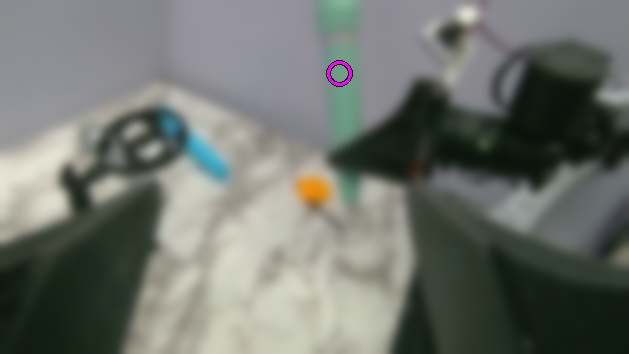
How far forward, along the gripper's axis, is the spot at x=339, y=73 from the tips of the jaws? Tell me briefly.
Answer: Around 23 cm to go.
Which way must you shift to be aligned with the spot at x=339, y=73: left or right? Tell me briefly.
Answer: Right, no doubt.
